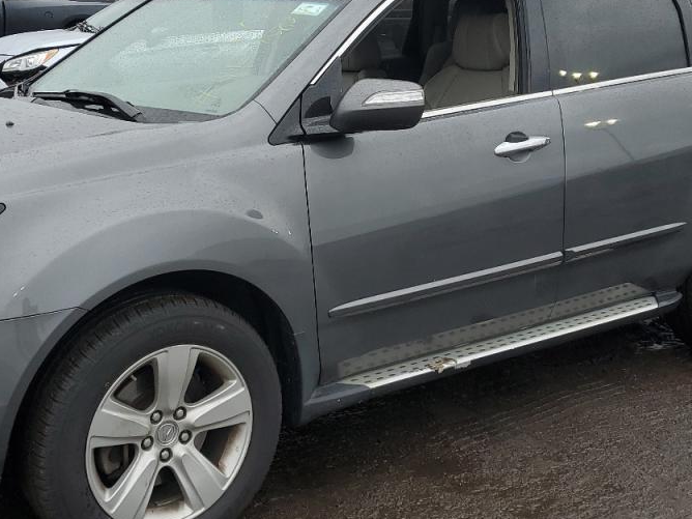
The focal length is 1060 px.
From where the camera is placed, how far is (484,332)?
3.90 meters

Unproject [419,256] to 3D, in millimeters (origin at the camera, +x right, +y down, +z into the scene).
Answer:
(244, -12, 3576)

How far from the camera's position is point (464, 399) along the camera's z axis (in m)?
4.53

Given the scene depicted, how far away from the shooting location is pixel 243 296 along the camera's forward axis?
330cm

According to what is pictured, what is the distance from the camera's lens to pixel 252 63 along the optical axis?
11.7 feet

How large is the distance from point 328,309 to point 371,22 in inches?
39.7

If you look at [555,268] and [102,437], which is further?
[555,268]

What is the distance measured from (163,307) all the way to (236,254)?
0.28 meters

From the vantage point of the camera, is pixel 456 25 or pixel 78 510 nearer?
pixel 78 510

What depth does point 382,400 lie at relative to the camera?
4522 millimetres

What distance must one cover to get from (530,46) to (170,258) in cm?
180

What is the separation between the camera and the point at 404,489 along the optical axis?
3.72 metres

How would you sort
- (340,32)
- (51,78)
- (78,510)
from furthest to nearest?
(51,78)
(340,32)
(78,510)

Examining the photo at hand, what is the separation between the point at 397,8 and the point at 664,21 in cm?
137

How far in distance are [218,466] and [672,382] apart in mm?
2369

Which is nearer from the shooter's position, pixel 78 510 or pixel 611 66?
pixel 78 510

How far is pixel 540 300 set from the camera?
405cm

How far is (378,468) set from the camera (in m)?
3.87

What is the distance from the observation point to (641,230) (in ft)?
14.1

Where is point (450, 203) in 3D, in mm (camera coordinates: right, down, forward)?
(353, -192, 3630)

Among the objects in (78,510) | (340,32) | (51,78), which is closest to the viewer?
(78,510)

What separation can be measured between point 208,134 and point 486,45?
1397mm

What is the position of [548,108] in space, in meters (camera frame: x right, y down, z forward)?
(0.75, -0.57, 3.98)
